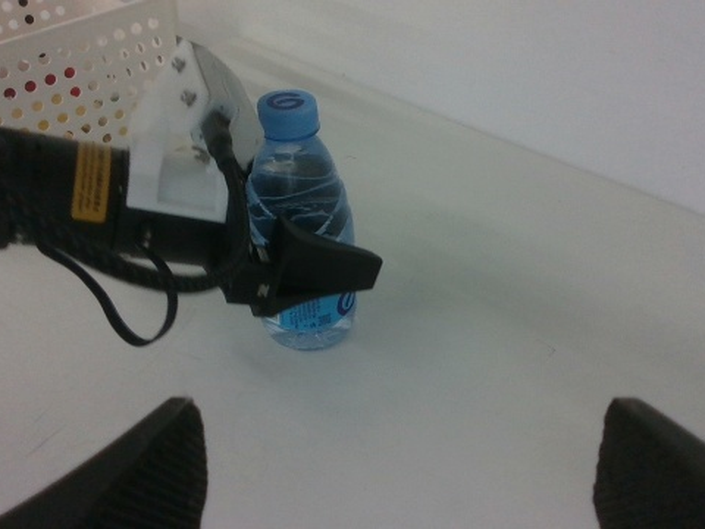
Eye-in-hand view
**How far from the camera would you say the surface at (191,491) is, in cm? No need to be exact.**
11

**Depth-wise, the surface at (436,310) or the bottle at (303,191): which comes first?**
bottle at (303,191)

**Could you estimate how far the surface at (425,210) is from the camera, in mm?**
562

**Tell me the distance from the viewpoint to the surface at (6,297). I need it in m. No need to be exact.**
0.49

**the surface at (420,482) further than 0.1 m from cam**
yep

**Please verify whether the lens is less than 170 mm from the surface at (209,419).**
nope

